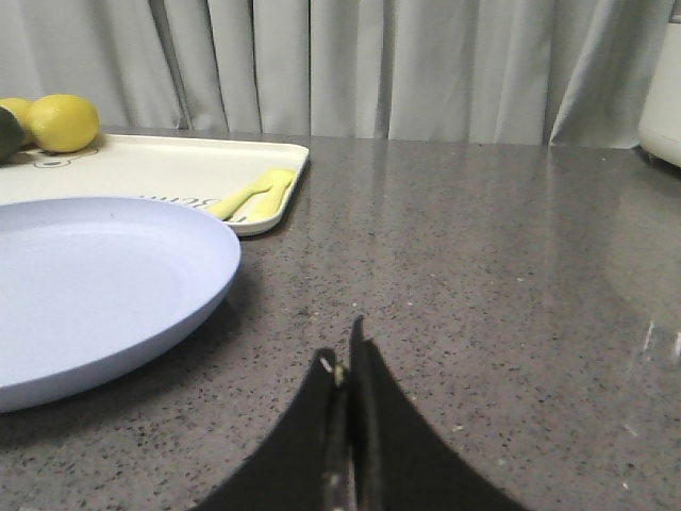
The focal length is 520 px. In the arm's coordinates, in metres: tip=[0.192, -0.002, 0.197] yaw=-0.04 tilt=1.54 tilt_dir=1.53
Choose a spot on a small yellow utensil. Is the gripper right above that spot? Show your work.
Small yellow utensil: pixel (247, 194)
Where the gripper would land: below the picture
Offset right in the picture ≈ -0.090 m
Offset up in the picture ≈ 0.376 m
Picture right, in the arm's axes = (cos(yaw), sin(yaw)) = (cos(-0.04), sin(-0.04)) = (0.999, -0.040)
Picture up, in the arm's axes = (-sin(yaw), cos(yaw)) = (0.040, 0.999)
Move = offset right × picture right + offset up × picture up = -0.090 × (0.999, -0.040) + 0.376 × (0.040, 0.999) = (-0.075, 0.379) m
Target = tip + move = (0.192, -0.002) + (-0.075, 0.379) = (0.117, 0.377) m
Distance to move = √((-0.075)² + 0.379²) = 0.386 m
Lined up (within 0.02 m)? 0.386 ≥ 0.02, so no
